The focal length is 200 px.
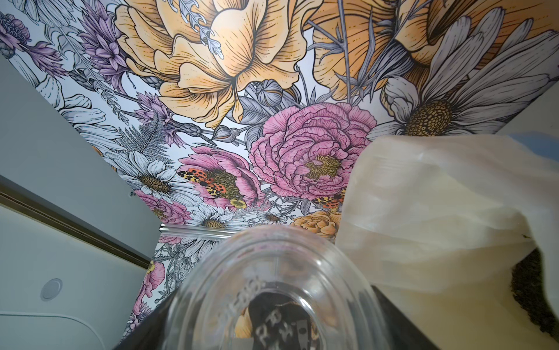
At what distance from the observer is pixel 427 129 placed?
391 millimetres

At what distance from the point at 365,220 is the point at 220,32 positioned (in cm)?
34.1

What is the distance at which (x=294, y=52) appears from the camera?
12.13 inches

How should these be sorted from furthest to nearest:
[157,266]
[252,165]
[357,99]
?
[157,266], [252,165], [357,99]

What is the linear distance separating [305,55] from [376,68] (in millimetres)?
115

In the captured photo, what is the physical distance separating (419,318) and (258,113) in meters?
0.406

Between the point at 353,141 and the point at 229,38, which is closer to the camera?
the point at 229,38

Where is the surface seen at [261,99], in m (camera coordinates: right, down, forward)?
(-0.025, -0.149, 0.376)

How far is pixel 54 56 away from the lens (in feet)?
1.148

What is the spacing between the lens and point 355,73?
12.71 inches

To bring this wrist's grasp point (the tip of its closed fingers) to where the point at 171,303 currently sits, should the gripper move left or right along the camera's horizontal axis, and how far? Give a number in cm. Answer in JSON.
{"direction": "left", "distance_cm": 4.3}

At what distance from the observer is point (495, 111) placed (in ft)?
1.150

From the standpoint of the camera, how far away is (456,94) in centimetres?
33.3

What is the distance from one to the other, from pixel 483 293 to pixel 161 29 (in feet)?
1.968

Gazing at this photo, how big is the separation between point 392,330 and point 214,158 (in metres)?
0.508

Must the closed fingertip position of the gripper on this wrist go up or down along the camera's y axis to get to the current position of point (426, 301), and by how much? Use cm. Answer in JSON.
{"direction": "down", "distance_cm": 10.8}

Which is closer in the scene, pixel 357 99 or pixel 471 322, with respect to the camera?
pixel 471 322

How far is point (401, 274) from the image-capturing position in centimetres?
29.7

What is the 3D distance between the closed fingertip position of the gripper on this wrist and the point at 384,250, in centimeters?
26.2

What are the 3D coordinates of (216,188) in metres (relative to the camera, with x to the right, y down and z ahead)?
(-0.189, 0.019, 0.639)

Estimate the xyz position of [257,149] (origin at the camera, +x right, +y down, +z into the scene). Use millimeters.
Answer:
(-42, -76, 482)

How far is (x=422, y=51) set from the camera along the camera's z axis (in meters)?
0.290

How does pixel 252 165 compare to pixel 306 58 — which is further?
pixel 252 165

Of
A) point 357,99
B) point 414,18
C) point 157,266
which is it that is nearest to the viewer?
point 414,18

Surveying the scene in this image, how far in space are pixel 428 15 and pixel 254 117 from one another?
0.983 feet

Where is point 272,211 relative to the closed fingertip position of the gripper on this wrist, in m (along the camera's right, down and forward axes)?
(-0.007, 0.050, 0.630)

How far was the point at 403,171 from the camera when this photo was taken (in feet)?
0.788
